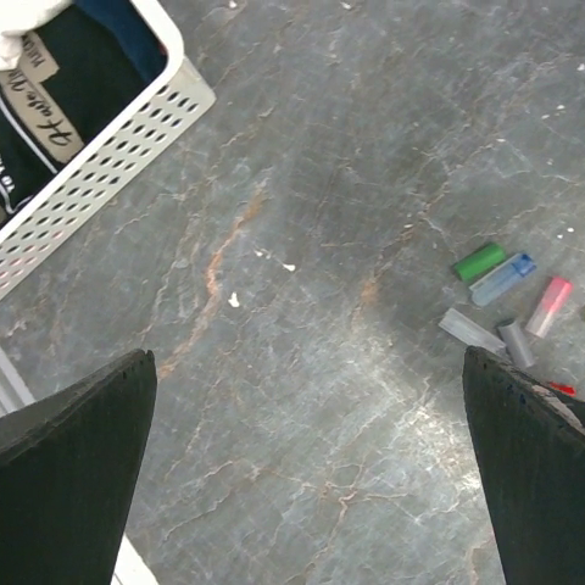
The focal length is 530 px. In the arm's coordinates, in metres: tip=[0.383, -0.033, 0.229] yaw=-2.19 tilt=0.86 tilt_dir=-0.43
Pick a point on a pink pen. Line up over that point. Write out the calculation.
Pink pen: pixel (558, 289)
Spot straight below the gripper: (378, 306)
Error right in the picture ≈ 0.114 m
Error up in the picture ≈ 0.012 m
Picture right, in the arm's axes = (cos(yaw), sin(yaw)) = (cos(-2.19), sin(-2.19)) = (-0.580, -0.814)
Picture up, in the arm's axes = (-sin(yaw), cos(yaw)) = (0.814, -0.580)
Move = error right * picture right + error up * picture up = 0.114 * (-0.580, -0.814) + 0.012 * (0.814, -0.580) = (-0.056, -0.100) m
Goal = tip + move = (0.383, -0.033) + (-0.056, -0.100) = (0.327, -0.133) m
Length of the move = sqrt((-0.056)^2 + (-0.100)^2) = 0.115 m
Lined up before the move (within 0.02 m)? 0.115 >= 0.02, so no
